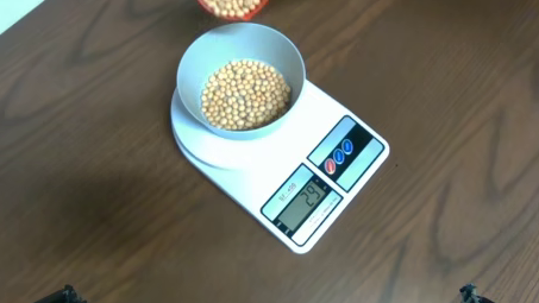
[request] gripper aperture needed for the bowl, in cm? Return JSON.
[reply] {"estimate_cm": 11.9}
